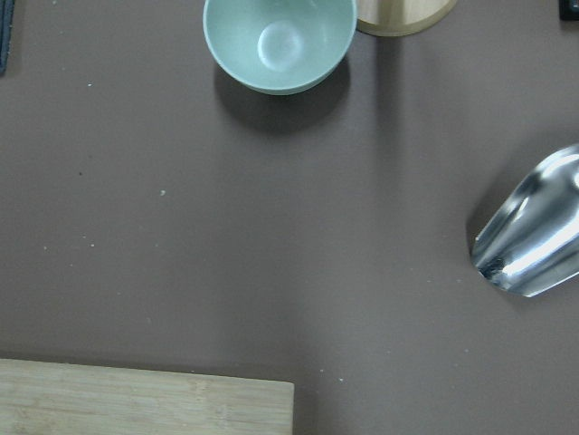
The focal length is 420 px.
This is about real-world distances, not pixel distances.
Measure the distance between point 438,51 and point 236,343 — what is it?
13.55 inches

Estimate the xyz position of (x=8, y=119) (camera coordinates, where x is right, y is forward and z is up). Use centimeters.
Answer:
(-29.7, 43.9, 10.2)

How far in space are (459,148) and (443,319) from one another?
162 millimetres

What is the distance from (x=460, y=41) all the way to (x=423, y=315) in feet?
0.874

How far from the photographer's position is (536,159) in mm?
391

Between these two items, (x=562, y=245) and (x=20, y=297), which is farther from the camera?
(x=20, y=297)

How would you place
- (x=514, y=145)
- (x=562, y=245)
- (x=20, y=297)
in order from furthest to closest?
(x=20, y=297) > (x=514, y=145) > (x=562, y=245)

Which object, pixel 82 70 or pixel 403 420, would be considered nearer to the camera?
pixel 403 420

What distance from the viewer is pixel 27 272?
16.74 inches

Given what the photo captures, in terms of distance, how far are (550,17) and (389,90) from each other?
0.553 ft

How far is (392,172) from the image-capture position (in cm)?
40.2

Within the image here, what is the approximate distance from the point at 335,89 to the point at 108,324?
1.061ft

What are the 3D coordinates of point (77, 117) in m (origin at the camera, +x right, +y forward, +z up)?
(-0.221, 0.433, 0.102)

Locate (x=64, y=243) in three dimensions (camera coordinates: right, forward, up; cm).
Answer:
(-22.9, 42.4, -2.8)

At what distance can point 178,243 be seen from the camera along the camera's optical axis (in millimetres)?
414

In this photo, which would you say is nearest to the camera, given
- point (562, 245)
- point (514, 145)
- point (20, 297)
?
point (562, 245)

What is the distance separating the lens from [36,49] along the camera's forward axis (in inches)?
17.44

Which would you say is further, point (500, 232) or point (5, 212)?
point (5, 212)

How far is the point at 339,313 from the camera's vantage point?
0.396 metres

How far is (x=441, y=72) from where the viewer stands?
405 mm

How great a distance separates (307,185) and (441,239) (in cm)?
13.7

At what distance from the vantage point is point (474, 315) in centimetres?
38.5

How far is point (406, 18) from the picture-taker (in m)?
0.404
